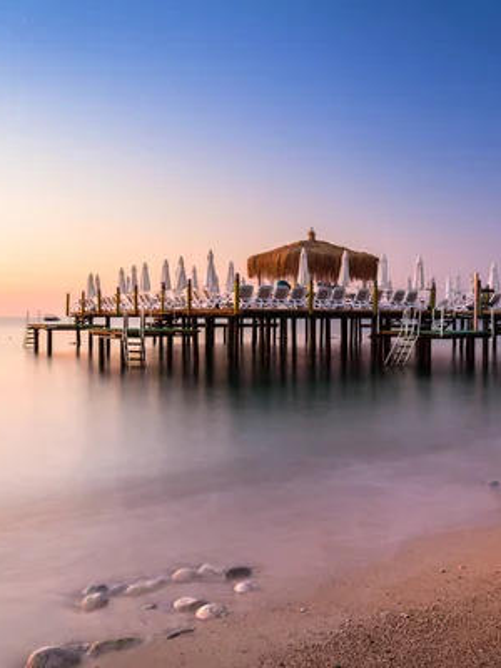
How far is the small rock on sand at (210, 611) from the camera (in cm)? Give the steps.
Edges: (194, 617), (225, 609)
Real span ≈ 17.7 cm
Span in the image = √((225 − 194)² + (617 − 609)²) = 32 px
Focal length ≈ 630 px
Depth = focal length × real span / span in the image = 630 × 17.7 / 32 = 348.5 cm
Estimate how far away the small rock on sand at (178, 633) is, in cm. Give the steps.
Edges: (165, 636), (194, 627)
Real span ≈ 15.7 cm
Span in the image = √((194 − 165)² + (636 − 627)²) = 30 px
Depth = focal length × real span / span in the image = 630 × 15.7 / 30 = 329.7 cm
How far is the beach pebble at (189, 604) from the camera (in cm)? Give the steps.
Edges: (172, 604), (206, 602)
Real span ≈ 19.2 cm
Span in the image = √((206 − 172)² + (604 − 602)²) = 34 px
Depth = focal length × real span / span in the image = 630 × 19.2 / 34 = 355.8 cm
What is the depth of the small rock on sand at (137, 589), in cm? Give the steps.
Edges: (122, 592), (157, 584)
Real span ≈ 21.8 cm
Span in the image = √((157 − 122)² + (592 − 584)²) = 36 px
Depth = focal length × real span / span in the image = 630 × 21.8 / 36 = 381.5 cm
